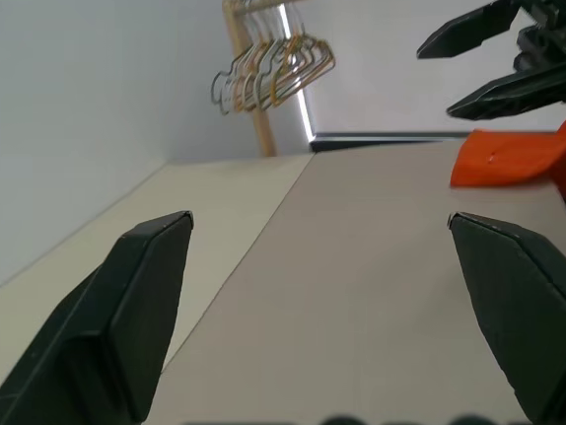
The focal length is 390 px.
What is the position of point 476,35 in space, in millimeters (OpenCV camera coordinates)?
(140, -128, 277)

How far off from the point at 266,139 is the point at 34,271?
0.514 m

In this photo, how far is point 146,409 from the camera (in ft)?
0.244

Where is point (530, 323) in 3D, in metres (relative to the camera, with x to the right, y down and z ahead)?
(0.047, 0.021, 0.073)

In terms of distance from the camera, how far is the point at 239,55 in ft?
2.642

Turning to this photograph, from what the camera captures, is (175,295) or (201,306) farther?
(201,306)

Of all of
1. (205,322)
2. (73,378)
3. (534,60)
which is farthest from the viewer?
(205,322)

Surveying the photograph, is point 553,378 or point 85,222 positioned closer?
point 553,378

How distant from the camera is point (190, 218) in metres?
0.106

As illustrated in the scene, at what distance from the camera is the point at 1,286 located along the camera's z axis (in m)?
0.608

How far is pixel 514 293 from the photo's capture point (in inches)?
3.08

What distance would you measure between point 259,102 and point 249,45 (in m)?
0.172

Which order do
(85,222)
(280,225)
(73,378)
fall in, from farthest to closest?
(85,222) → (280,225) → (73,378)

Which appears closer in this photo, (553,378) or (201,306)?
(553,378)

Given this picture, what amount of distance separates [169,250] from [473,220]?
0.073 m

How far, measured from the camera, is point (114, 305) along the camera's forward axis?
6.3 cm

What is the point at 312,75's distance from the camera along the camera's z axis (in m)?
0.819

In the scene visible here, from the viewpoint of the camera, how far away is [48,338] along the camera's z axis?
6.0 cm

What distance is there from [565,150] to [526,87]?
351 millimetres

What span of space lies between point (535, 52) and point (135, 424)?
0.947 feet

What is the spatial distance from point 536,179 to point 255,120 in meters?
0.553

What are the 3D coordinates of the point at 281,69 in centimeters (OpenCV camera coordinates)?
(-0.3, -27.8, 74.9)

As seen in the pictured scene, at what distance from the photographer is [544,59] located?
9.27 inches
